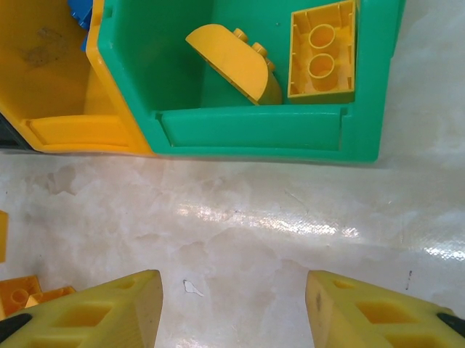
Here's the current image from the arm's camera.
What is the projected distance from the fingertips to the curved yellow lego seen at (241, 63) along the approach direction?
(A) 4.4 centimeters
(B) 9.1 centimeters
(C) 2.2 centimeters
(B)
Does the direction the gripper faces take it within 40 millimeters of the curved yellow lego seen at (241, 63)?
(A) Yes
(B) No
(B)
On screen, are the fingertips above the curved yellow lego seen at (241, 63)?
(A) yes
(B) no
(B)
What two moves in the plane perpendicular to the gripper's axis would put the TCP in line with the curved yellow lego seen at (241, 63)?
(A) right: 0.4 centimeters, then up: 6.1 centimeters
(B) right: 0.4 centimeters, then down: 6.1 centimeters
(A)
